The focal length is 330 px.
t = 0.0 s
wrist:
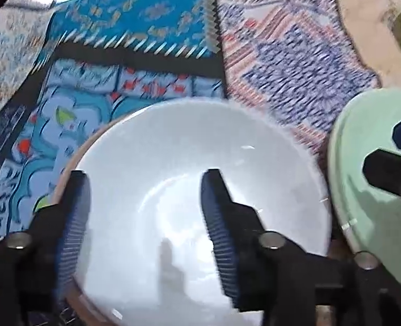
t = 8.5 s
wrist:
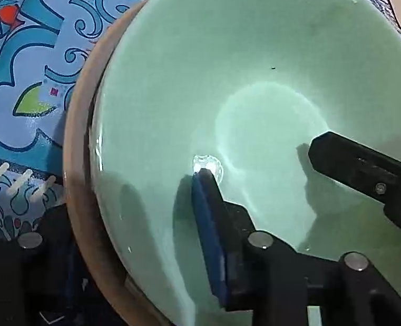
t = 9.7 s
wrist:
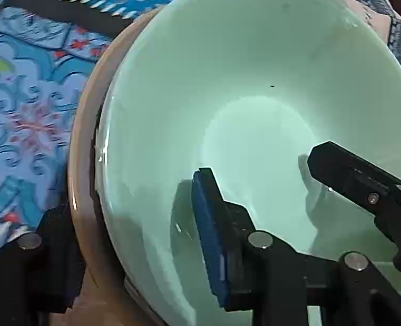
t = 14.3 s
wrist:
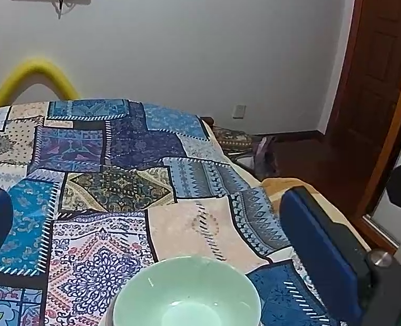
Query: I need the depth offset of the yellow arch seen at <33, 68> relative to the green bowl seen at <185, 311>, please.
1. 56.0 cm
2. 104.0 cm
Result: 2
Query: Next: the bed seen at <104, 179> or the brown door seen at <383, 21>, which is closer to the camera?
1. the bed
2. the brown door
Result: 1
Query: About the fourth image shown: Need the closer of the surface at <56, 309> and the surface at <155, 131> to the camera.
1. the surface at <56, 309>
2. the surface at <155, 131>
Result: 1
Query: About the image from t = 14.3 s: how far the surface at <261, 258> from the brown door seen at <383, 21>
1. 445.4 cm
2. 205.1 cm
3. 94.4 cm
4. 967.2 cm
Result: 2
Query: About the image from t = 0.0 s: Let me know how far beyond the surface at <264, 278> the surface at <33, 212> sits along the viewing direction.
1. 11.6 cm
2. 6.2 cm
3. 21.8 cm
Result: 1
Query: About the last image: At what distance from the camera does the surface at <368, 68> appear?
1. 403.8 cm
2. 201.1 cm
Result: 2
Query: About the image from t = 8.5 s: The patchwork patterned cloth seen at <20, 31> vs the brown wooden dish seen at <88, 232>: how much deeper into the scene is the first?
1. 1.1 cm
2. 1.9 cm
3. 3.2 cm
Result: 3
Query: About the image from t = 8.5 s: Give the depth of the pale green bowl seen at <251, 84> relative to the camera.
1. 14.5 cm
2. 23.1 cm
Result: 1
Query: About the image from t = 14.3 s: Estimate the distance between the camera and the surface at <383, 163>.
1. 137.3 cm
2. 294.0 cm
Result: 1
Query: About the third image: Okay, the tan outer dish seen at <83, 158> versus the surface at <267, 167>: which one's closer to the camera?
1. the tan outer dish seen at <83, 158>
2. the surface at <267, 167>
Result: 1
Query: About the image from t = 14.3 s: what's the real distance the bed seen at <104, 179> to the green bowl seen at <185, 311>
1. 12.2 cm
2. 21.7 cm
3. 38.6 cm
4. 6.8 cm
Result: 3
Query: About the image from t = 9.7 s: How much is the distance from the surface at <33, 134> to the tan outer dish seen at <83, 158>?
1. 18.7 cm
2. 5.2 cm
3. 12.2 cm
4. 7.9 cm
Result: 3
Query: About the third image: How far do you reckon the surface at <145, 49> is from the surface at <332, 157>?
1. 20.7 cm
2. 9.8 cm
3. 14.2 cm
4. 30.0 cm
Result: 2
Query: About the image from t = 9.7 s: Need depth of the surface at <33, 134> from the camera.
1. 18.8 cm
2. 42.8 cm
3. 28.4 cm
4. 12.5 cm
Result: 1
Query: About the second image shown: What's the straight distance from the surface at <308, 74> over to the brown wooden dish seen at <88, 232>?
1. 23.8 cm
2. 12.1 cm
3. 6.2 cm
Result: 2
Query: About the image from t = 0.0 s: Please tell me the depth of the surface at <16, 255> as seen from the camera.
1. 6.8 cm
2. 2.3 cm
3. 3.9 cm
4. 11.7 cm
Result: 1
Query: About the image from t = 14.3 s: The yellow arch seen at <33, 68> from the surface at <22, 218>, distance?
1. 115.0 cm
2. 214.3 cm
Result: 1
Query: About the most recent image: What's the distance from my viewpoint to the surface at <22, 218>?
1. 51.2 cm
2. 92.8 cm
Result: 1
